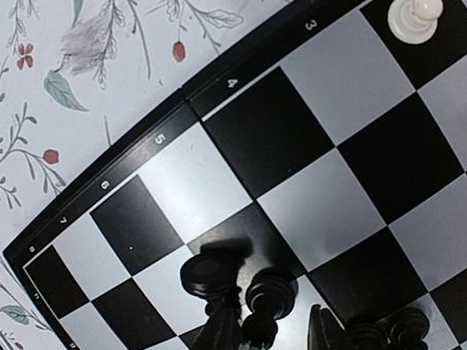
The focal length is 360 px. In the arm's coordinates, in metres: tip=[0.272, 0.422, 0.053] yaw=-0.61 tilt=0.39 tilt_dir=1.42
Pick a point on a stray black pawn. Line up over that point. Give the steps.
Stray black pawn: pixel (269, 295)
Going straight down, the gripper lands at: (278, 298)
Offset right in the image: about -0.003 m
Offset up in the image: about -0.001 m
Image right, in the arm's axes = (cos(yaw), sin(yaw)) = (cos(-0.61), sin(-0.61)) = (0.820, -0.573)
Image up, in the arm's axes = (-sin(yaw), cos(yaw)) = (0.573, 0.820)
Move = offset right * image right + offset up * image up = -0.003 * (0.820, -0.573) + (-0.001) * (0.573, 0.820) = (-0.003, 0.001) m
Goal = tip + move = (0.272, 0.422) + (-0.003, 0.001) = (0.269, 0.423) m
Length of the move = sqrt((-0.003)^2 + 0.001^2) = 0.003 m
Lined up before the move (within 0.02 m)? 0.003 < 0.02, so yes
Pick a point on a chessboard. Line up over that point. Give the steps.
Chessboard: pixel (322, 154)
Going straight down, the gripper lands at: (278, 298)
Offset right in the image: about 0.013 m
Offset up in the image: about 0.046 m
Image right, in the arm's axes = (cos(yaw), sin(yaw)) = (cos(-0.61), sin(-0.61)) = (0.820, -0.573)
Image up, in the arm's axes = (-sin(yaw), cos(yaw)) = (0.573, 0.820)
Move = offset right * image right + offset up * image up = 0.013 * (0.820, -0.573) + 0.046 * (0.573, 0.820) = (0.037, 0.030) m
Goal = tip + move = (0.272, 0.422) + (0.037, 0.030) = (0.309, 0.452) m
Length of the move = sqrt(0.037^2 + 0.030^2) = 0.048 m
Lined up before the move (within 0.02 m)? 0.048 >= 0.02, so no
